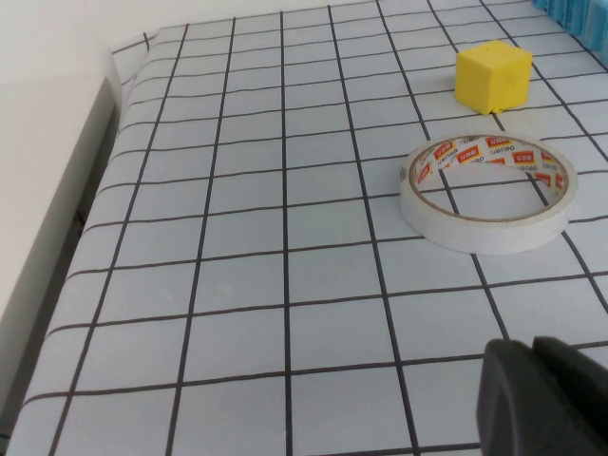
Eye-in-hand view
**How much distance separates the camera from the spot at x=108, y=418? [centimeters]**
26.0

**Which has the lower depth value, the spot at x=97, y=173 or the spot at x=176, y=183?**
spot at x=176, y=183

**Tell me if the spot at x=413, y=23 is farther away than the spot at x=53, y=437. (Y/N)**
Y

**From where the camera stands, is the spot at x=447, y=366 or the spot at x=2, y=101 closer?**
spot at x=447, y=366

